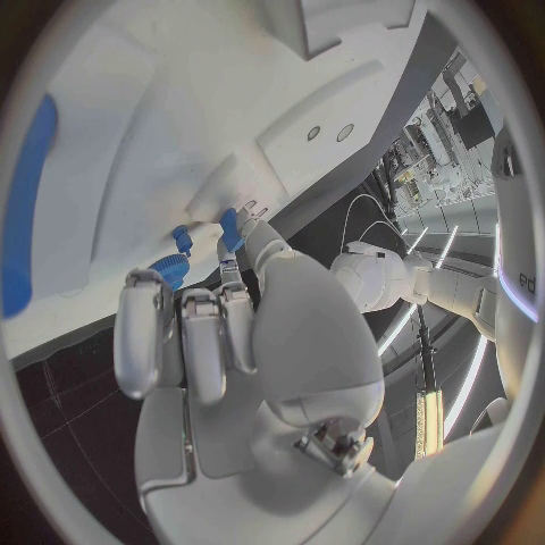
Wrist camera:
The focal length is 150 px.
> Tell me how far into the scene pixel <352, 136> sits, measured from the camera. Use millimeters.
136 millimeters or so.
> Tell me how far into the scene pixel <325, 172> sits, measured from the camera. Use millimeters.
199 millimeters or so.
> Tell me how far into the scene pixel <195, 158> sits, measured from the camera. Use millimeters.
73 millimeters or so.
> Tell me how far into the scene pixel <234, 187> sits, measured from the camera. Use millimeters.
110 millimeters or so.
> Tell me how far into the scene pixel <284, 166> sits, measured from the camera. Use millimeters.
124 millimeters or so.
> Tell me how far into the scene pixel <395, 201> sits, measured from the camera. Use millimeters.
495 millimeters or so.
